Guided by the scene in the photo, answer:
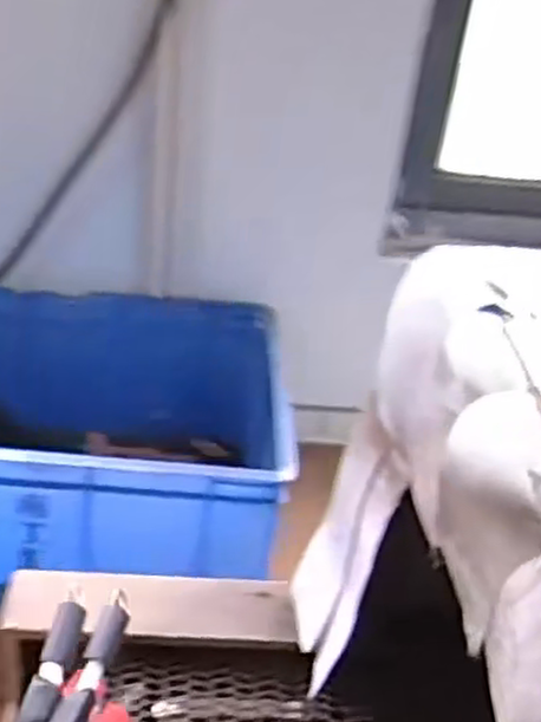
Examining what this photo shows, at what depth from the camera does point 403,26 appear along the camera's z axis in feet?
3.72

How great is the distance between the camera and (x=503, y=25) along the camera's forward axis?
164.3cm

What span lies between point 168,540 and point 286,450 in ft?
0.52

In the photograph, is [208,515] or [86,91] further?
[86,91]

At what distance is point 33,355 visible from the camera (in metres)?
1.21

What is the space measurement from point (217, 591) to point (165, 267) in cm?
58.4

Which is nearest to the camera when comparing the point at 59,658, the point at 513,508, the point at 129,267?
the point at 513,508

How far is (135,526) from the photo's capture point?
87.8 centimetres

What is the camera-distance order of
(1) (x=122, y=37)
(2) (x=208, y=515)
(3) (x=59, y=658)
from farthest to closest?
(1) (x=122, y=37) > (2) (x=208, y=515) > (3) (x=59, y=658)

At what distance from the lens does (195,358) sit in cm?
121.4

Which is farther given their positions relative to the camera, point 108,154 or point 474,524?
point 108,154

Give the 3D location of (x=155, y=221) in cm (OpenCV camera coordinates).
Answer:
(-15.2, -17.7, 113.4)

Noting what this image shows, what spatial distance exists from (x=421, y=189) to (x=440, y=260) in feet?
2.34

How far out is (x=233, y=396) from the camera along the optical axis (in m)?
1.22

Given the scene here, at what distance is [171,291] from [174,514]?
41.3 centimetres

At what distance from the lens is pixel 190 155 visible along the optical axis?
111.1 cm

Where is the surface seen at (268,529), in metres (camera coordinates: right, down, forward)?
(-0.002, 0.173, 0.859)

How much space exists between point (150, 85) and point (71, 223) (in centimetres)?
20.0

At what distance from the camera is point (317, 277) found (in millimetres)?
1275

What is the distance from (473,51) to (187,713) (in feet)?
4.69

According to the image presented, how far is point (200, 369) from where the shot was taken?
1.22 m

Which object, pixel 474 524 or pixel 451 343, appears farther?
pixel 451 343

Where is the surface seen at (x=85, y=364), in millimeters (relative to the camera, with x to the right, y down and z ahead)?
(-268, 6, 1224)
